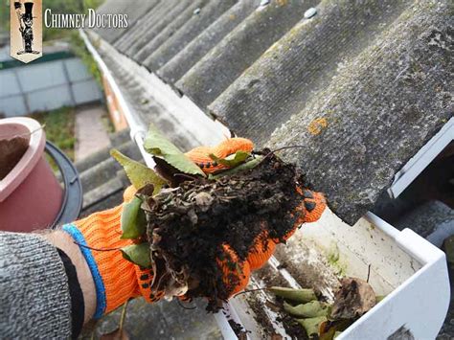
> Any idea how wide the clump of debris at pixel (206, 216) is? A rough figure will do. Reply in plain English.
The clump of debris at pixel (206, 216) is roughly 6 inches across.
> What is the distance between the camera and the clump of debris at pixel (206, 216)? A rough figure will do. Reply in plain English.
The camera depth at the clump of debris at pixel (206, 216) is 19 inches.
